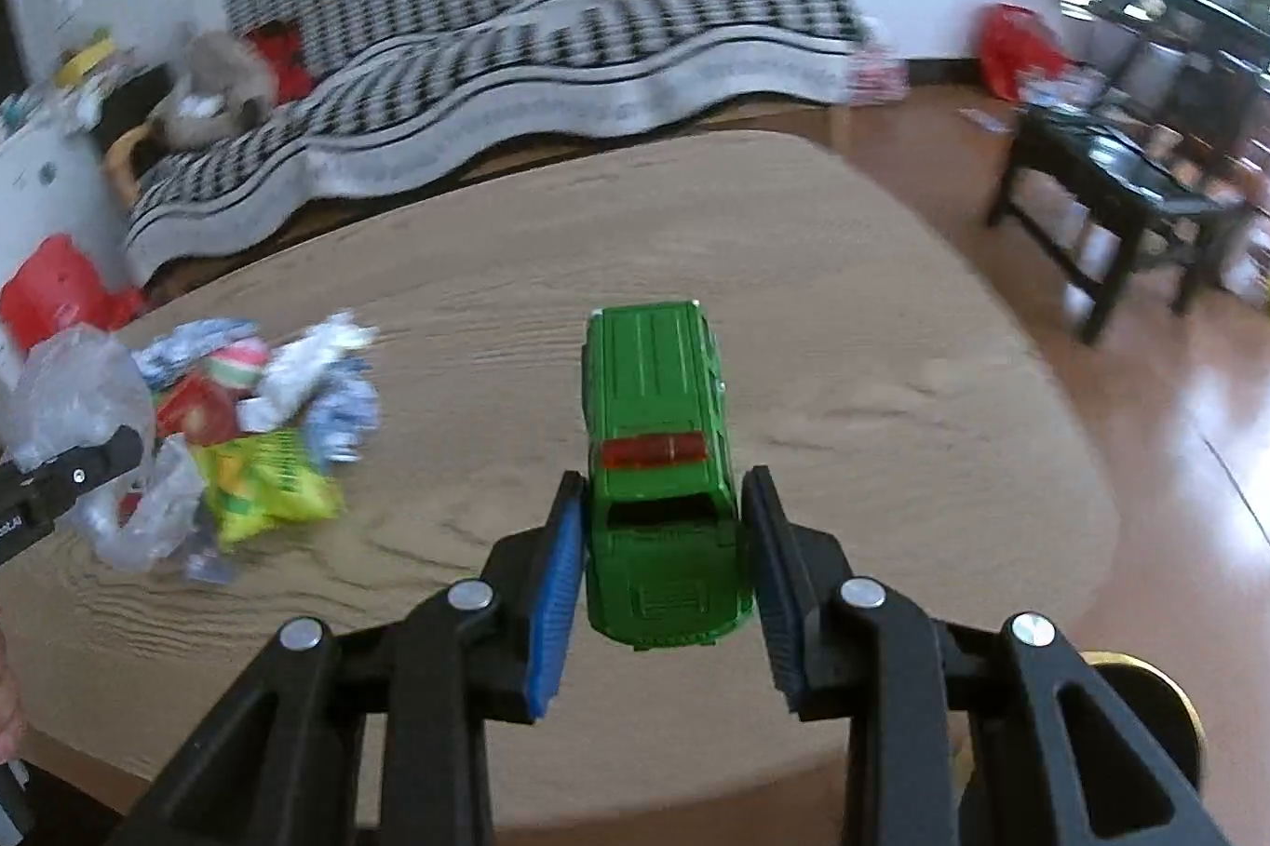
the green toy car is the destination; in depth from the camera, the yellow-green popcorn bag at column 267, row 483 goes closer
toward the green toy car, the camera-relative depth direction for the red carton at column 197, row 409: closer
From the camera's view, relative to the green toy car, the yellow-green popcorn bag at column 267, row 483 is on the left.
